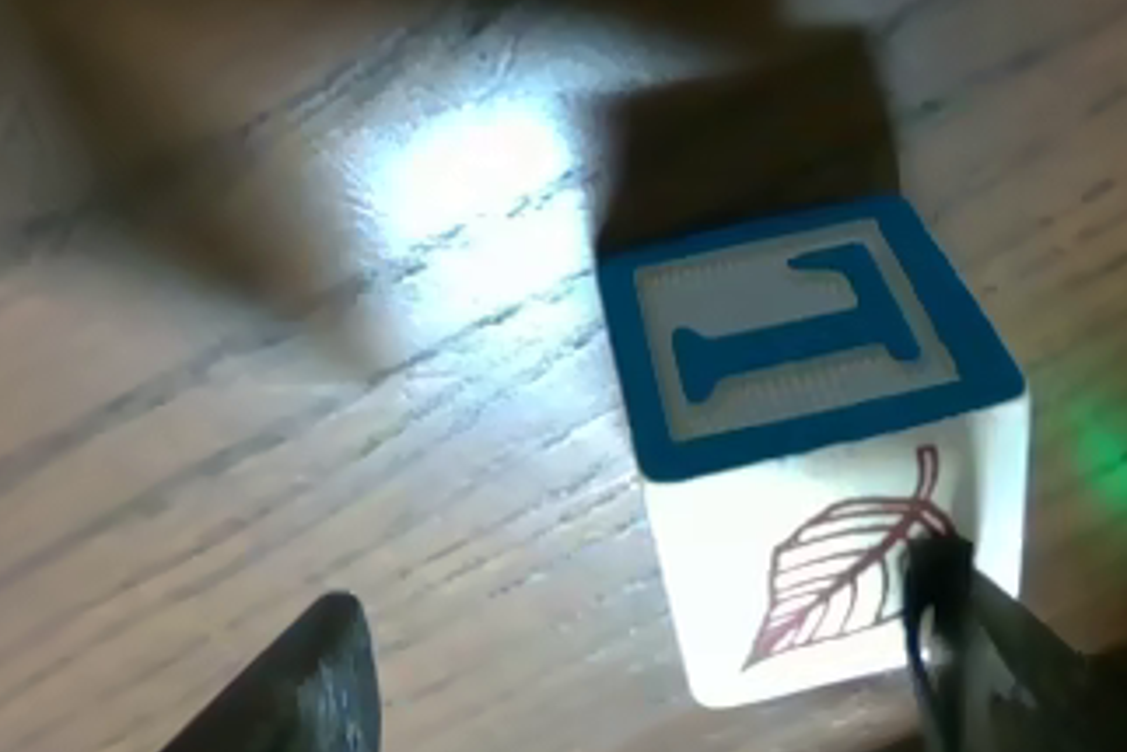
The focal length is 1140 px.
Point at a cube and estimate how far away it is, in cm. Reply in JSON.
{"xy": [820, 376], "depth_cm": 8.8}
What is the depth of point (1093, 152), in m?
0.107
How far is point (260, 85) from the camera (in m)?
0.093
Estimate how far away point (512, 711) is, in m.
0.144
